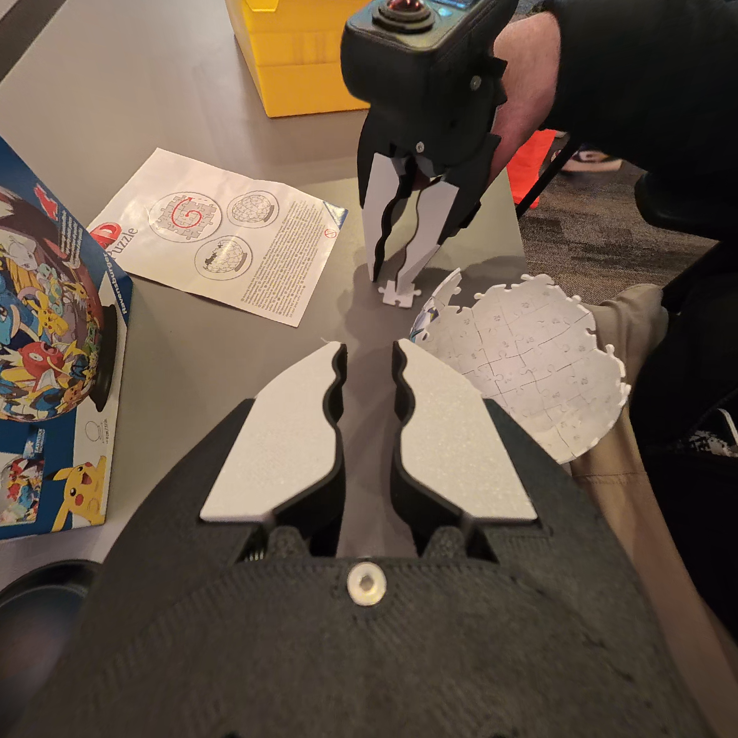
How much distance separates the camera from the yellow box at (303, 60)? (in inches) The camera is 12.5 in from the yellow box at (303, 60).
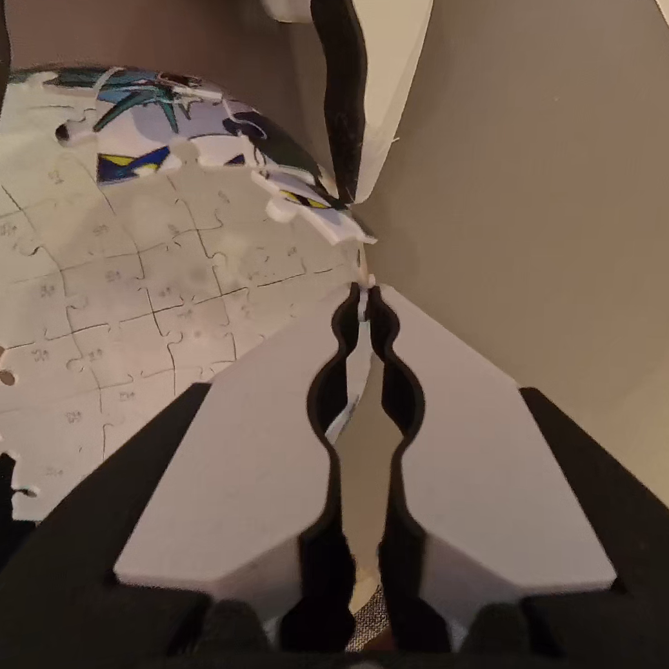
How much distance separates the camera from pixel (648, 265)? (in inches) The camera is 6.8 in from pixel (648, 265).
